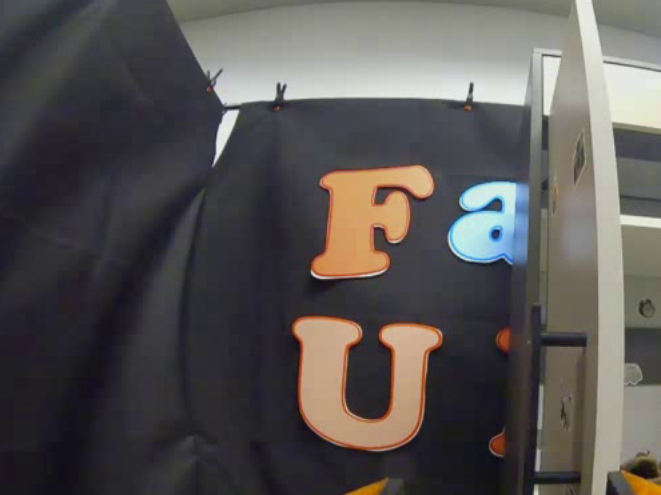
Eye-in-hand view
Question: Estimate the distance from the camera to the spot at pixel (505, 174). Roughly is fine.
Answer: 0.94 metres

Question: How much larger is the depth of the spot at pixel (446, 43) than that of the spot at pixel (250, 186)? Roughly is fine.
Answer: 0.94 metres

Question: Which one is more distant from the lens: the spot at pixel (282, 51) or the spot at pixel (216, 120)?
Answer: The spot at pixel (282, 51)

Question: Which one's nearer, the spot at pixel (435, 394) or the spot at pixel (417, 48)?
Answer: The spot at pixel (435, 394)

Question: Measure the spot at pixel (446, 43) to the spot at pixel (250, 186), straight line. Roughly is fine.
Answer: 1.62 metres

